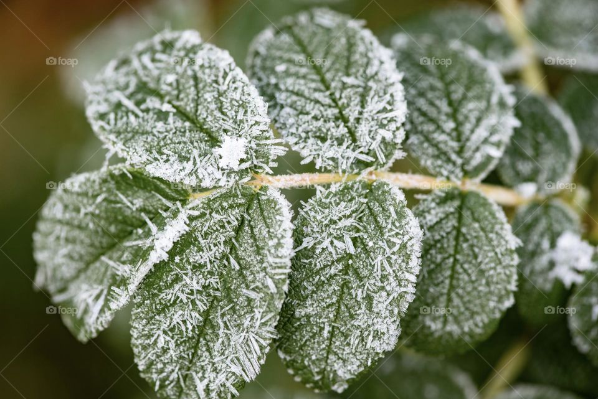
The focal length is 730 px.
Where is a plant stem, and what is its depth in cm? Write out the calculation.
Pixel: (385, 176)
Edge pixels: (194, 193), (530, 198)
Apparent span = sqrt((530 - 194)**2 + (198 - 193)**2) = 336 px
Actual span ~ 2.9 cm
Distance = focal length * actual span / apparent span = 730 * 2.9 / 336 = 6.3 cm
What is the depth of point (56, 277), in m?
0.07
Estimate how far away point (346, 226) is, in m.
0.06
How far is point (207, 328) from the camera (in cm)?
5.6
